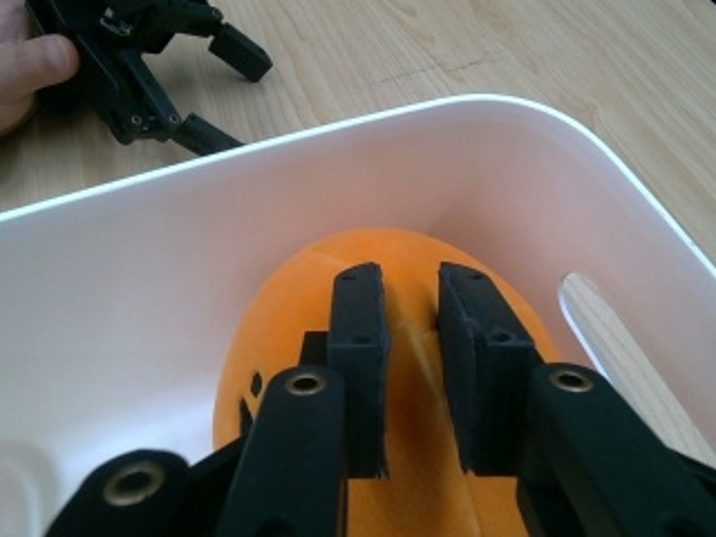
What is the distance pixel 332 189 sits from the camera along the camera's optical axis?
0.15m

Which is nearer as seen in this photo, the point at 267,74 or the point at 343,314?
the point at 343,314

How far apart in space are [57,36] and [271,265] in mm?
189

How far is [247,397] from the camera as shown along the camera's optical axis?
0.12m

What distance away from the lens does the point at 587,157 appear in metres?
0.13

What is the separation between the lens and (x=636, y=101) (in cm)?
34.4

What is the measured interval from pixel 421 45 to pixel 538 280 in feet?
0.88

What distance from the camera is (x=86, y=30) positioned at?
0.841 ft

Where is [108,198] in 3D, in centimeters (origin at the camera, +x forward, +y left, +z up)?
(12.5, 6.4, 1.8)

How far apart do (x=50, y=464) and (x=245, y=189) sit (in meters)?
0.18

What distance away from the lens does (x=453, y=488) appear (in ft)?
0.28

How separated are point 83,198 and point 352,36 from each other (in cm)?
31.1

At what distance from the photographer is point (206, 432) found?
23.2 cm

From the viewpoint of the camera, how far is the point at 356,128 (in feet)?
0.44

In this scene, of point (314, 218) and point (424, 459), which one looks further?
point (314, 218)

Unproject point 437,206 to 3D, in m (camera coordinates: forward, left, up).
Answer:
(0.174, -0.029, 0.022)

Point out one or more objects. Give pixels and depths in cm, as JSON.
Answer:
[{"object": "orange plush toy", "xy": [397, 251], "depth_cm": 13.8}]

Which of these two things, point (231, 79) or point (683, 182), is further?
point (231, 79)
